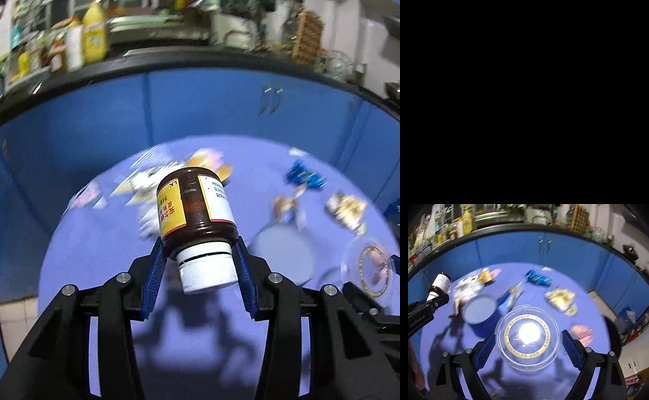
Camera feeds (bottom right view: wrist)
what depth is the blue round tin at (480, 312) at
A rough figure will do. 6 in
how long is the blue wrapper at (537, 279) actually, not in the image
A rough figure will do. 3 in
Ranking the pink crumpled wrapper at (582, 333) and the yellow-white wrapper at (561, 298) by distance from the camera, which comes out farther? the yellow-white wrapper
